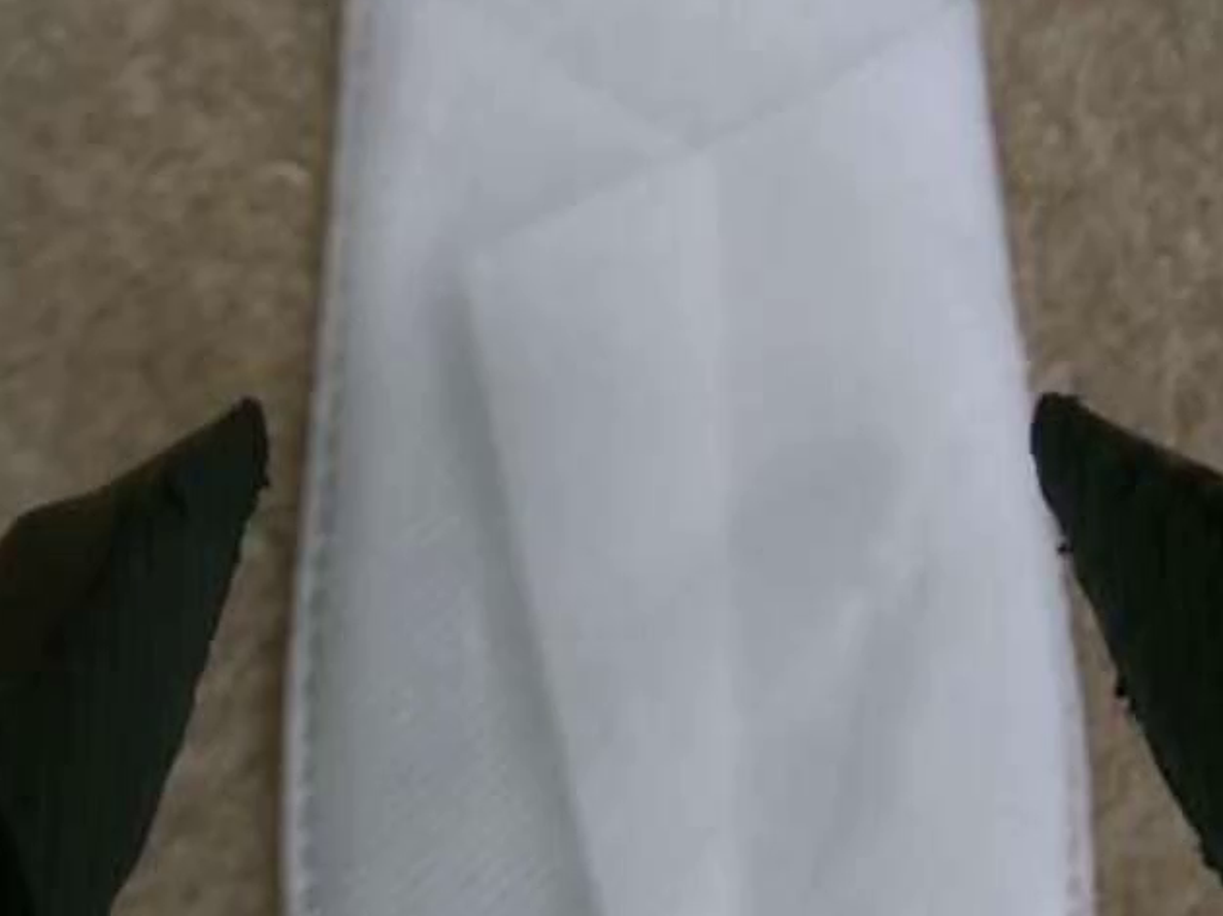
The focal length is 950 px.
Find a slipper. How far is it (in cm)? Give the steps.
Location: (692, 321)
Edges: (315, 395), (1029, 395)
Apparent size = 1029 - 315 = 714 px
Real size ≈ 10.7 cm
Distance = focal length * real size / apparent size = 950 * 10.7 / 714 = 14.2 cm
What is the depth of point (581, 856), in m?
0.125
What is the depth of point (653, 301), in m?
0.133
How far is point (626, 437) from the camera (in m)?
0.131
